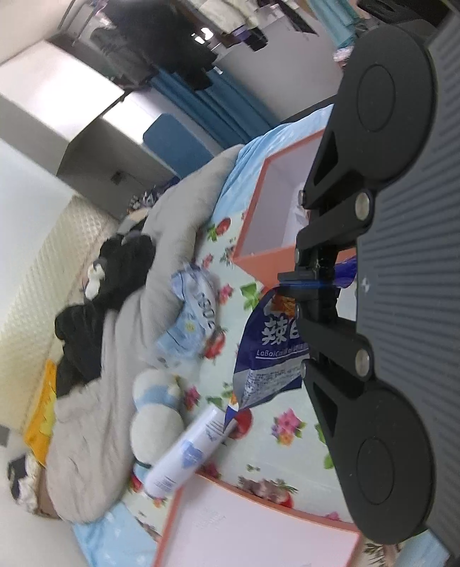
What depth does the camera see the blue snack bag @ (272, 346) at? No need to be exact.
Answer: 16cm
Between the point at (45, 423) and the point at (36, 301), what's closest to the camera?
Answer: the point at (45, 423)
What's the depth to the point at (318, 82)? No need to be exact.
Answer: 165cm
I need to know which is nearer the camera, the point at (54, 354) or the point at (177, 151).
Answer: the point at (54, 354)
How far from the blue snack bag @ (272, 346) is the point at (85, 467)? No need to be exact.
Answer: 87cm
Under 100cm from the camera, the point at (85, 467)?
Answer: yes
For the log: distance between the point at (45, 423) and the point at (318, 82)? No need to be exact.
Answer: 316cm
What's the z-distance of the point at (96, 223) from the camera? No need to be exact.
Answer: 186cm
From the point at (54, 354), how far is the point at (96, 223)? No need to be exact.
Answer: 103cm
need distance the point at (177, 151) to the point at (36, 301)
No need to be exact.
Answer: 147cm
